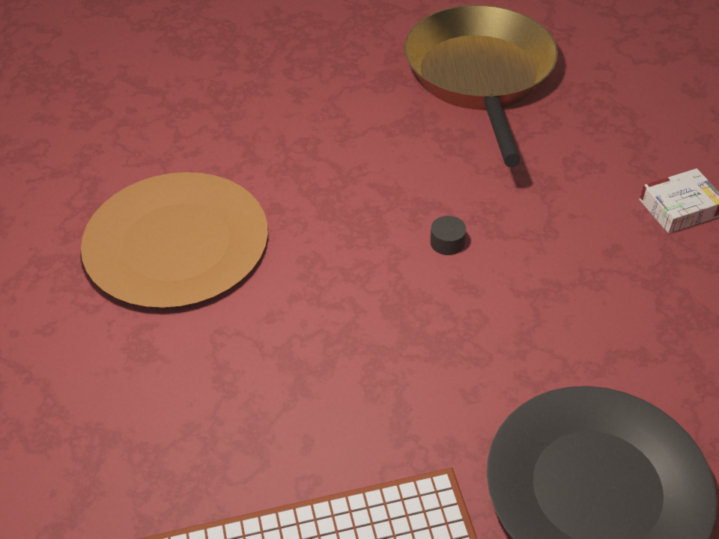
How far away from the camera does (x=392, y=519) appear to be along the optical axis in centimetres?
102.0

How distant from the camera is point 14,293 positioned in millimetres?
1255

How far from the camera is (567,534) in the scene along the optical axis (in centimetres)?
101.8

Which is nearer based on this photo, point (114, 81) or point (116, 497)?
point (116, 497)

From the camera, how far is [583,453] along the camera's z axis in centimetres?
108.2

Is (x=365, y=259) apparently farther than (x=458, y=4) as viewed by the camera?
No

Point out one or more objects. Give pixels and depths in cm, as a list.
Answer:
- box [681, 200]: 130.9 cm
- pan [481, 61]: 156.1 cm

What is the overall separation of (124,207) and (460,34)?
64.0 centimetres

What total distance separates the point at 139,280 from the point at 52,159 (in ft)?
0.973

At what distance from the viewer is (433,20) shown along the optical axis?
1582 millimetres

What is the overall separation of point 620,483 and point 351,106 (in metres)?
0.720

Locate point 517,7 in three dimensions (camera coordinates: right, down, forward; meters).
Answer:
(0.272, -0.454, 1.669)

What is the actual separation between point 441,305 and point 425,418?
0.173m

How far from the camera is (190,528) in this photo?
1017 millimetres

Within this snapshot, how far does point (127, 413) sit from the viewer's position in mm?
1129

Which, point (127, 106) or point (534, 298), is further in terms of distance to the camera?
point (127, 106)

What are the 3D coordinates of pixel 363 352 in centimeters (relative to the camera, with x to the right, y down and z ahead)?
(0.5, 10.2, 118.3)

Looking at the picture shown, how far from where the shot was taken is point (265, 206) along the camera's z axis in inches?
53.32
